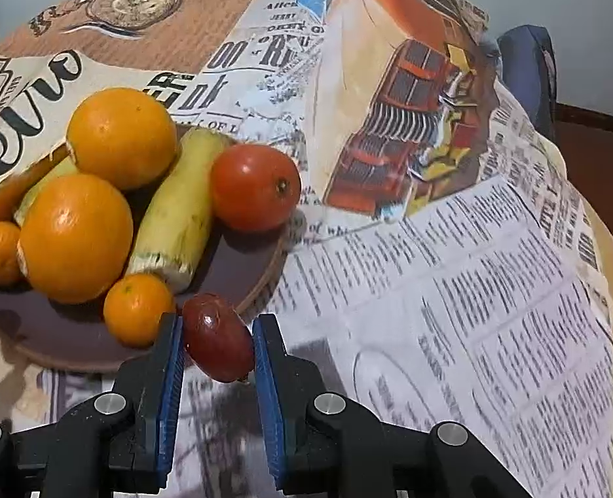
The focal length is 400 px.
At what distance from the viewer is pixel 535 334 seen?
201mm

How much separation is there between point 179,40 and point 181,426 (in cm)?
40.6

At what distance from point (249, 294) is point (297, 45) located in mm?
294

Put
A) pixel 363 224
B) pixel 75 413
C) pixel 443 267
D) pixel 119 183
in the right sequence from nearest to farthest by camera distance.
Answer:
pixel 75 413 < pixel 119 183 < pixel 443 267 < pixel 363 224

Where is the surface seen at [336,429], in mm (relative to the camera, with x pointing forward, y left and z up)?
(75, -7, -36)

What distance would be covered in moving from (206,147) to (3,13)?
1.522 meters

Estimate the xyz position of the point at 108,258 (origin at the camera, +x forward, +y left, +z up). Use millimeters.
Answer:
(171, 91, -5)

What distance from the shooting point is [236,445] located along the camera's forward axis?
0.163 meters

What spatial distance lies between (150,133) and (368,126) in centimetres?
17.4

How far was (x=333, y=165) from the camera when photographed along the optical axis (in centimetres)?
27.5

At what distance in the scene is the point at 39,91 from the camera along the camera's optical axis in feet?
1.041

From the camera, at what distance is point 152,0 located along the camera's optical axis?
17.63 inches

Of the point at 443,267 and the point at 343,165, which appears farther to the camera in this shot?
the point at 343,165

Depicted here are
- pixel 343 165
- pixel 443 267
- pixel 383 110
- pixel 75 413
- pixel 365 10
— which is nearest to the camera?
pixel 75 413

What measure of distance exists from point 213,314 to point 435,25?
0.448m

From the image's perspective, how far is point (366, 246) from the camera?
9.13 inches

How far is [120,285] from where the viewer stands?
17.0 cm

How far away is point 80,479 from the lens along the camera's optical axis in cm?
5.2

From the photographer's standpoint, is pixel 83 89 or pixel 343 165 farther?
pixel 83 89

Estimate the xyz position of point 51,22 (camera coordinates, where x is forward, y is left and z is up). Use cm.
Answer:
(40.1, 32.6, 30.8)

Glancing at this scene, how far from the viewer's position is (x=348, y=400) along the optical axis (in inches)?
3.31

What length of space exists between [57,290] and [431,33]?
0.439 m

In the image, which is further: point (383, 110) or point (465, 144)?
point (383, 110)
